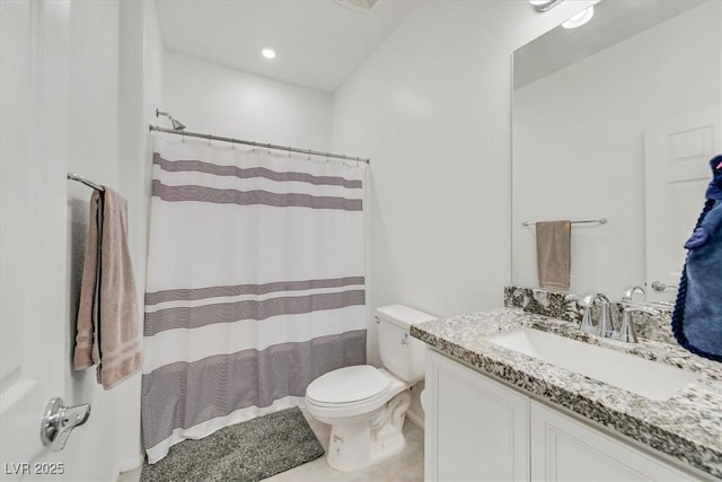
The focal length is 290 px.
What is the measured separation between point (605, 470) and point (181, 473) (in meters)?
1.83

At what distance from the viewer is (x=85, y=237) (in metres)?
0.96

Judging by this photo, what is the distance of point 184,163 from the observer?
5.73 feet

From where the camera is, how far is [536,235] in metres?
1.24

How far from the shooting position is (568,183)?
1145 millimetres

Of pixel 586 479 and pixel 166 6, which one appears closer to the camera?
pixel 586 479

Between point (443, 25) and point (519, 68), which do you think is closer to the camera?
point (519, 68)

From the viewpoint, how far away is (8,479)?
392 millimetres

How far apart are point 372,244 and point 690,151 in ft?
5.79

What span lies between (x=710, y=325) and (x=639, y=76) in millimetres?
812

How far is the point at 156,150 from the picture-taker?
5.49ft

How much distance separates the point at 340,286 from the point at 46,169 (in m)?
1.82

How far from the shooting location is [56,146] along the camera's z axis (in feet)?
1.85

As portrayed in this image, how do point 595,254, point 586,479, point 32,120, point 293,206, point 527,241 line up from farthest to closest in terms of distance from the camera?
1. point 293,206
2. point 527,241
3. point 595,254
4. point 586,479
5. point 32,120

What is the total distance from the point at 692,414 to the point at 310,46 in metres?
2.69

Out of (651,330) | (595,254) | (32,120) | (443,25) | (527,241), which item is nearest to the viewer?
(32,120)

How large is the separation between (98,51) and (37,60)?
0.83 m

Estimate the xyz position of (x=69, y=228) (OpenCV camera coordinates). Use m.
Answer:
(-0.84, -0.04, 0.83)

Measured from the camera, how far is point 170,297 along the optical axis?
1.67 m

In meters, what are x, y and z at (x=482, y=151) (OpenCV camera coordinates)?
(0.61, -0.45, 1.45)

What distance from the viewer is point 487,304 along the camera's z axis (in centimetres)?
142

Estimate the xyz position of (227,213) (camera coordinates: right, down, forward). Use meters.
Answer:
(-0.87, -0.18, 1.88)

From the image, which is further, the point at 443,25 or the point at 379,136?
the point at 379,136
